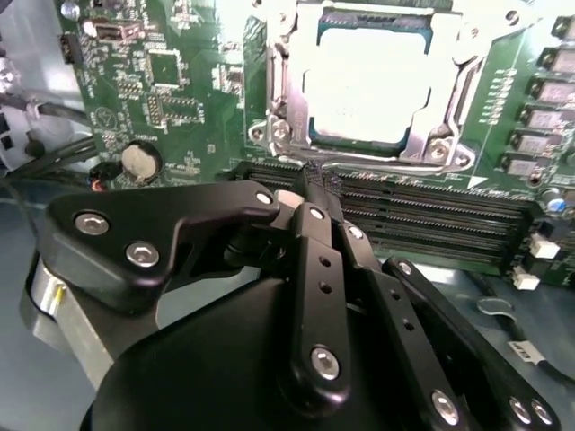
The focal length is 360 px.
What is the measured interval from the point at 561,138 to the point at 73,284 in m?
0.17

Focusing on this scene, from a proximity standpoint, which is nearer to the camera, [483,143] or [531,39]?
[531,39]

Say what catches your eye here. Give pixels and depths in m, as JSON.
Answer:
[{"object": "cpu", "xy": [364, 85], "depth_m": 0.141}]

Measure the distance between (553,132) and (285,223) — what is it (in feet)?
0.38

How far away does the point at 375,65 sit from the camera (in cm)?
13.6

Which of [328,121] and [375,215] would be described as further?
[375,215]

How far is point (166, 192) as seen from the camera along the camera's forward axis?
0.09 metres

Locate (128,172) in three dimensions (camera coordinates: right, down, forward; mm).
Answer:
(-90, -23, 203)

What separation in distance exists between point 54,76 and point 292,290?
7.87 inches

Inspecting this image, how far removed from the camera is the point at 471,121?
14.7 centimetres

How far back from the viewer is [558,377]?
143mm

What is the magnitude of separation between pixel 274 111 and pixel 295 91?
0.046ft

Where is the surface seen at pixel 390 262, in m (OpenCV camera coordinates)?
(0.035, 0.016, 0.120)

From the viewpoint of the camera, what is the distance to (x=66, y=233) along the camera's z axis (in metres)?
0.07

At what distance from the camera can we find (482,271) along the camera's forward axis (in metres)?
0.18

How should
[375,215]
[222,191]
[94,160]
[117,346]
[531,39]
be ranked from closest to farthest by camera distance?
[117,346]
[222,191]
[531,39]
[375,215]
[94,160]

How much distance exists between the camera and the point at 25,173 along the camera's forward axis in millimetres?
224

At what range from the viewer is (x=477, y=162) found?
0.16 metres
